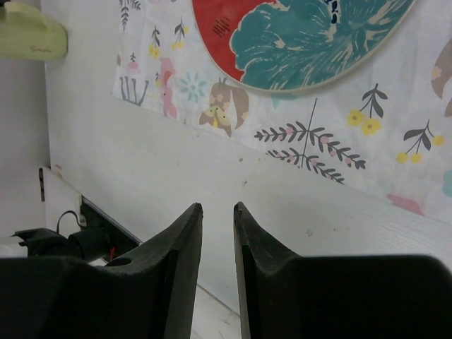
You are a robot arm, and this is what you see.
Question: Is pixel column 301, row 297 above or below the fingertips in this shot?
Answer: Below.

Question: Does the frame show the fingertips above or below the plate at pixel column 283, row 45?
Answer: Below.

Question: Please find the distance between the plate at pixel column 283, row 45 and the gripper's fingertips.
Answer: 7.0 in.

